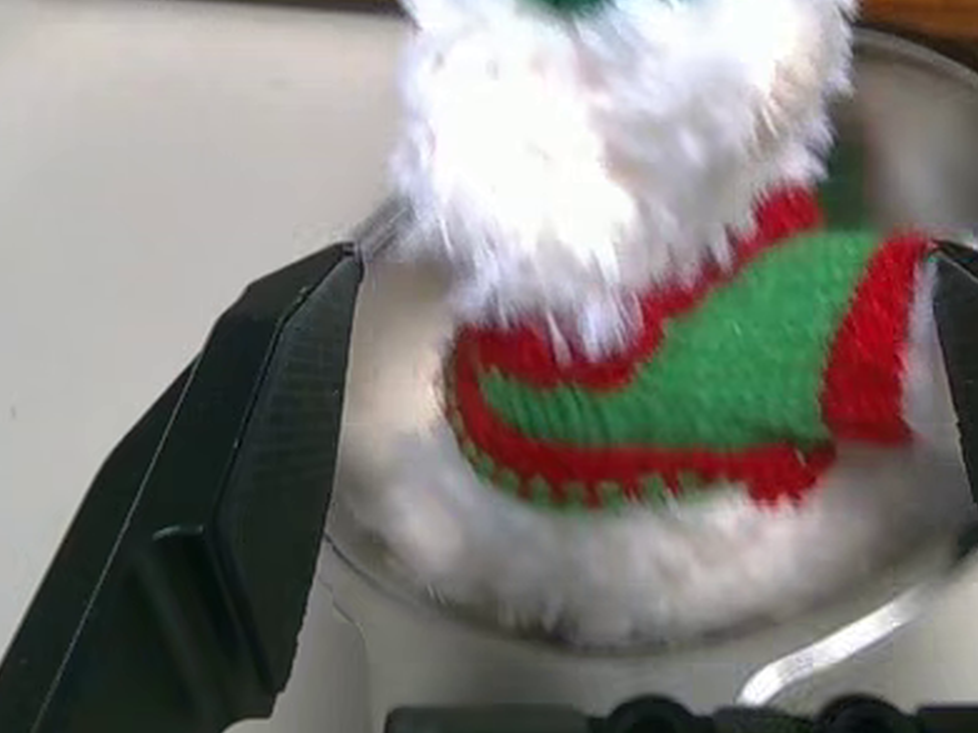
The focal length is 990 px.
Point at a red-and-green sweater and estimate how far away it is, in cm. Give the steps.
Position in the image: (759, 366)
Edges: (484, 475), (912, 293)
Apparent span = sqrt((912 - 484)^2 + (475 - 293)^2) = 465 px
Real span: about 6.9 cm
Distance = focal length * real span / apparent span = 990 * 6.9 / 465 = 14.7 cm
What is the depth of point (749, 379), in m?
0.136
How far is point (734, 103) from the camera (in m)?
0.125
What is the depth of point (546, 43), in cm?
12.7
